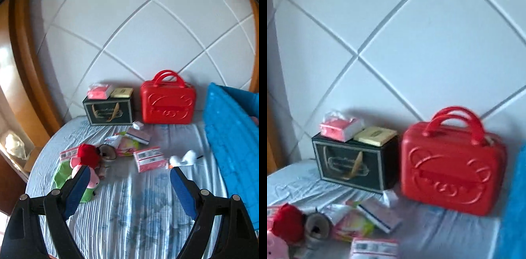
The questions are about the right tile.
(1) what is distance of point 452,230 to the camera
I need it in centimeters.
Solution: 61.5 centimeters
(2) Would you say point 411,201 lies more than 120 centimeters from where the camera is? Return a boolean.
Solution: false
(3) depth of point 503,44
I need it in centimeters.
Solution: 61.2 centimeters
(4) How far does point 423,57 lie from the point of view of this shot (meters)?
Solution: 0.713 meters
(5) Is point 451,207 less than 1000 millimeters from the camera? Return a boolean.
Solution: true
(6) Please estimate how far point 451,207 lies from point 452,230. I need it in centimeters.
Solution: 7.2 centimeters
